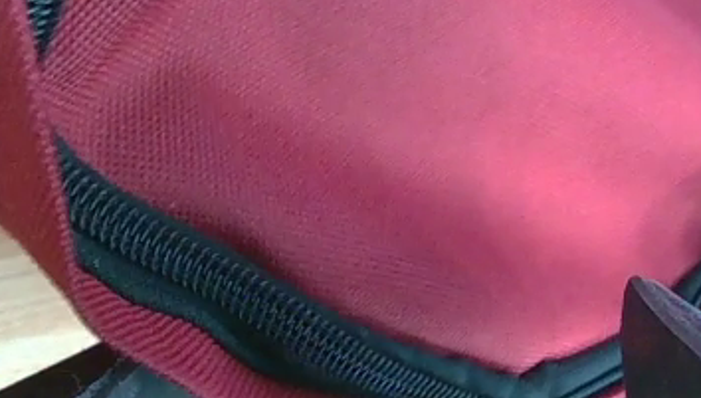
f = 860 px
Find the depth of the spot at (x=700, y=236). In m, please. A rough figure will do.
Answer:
approx. 0.21m
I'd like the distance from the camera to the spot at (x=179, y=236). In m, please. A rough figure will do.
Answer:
approx. 0.12m
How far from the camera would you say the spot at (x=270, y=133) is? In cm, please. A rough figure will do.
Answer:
approx. 14cm
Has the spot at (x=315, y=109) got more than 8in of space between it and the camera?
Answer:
no
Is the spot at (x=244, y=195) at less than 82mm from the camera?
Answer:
no
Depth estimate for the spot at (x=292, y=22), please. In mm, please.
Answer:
approx. 142mm
